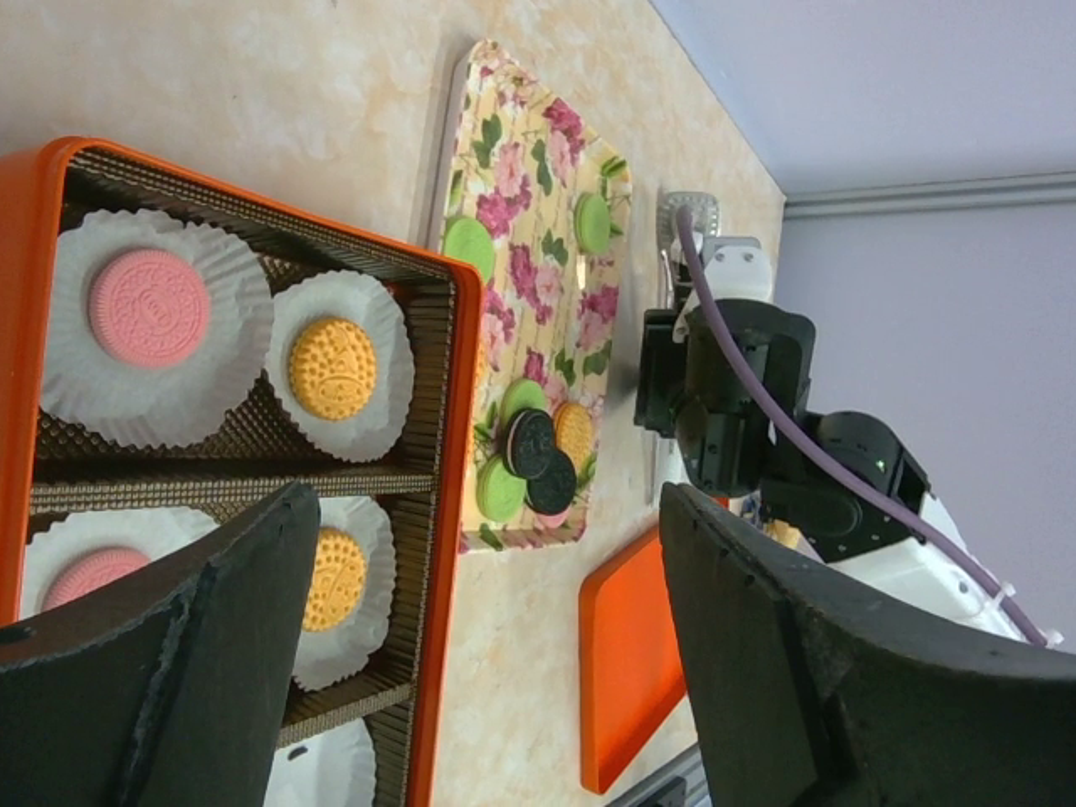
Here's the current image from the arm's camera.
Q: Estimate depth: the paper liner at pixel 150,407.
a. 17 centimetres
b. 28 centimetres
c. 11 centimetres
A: b.
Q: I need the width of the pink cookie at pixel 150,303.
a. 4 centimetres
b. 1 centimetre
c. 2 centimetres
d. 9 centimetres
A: a.
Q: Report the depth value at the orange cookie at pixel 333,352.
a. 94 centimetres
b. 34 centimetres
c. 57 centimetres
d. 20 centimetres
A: b.
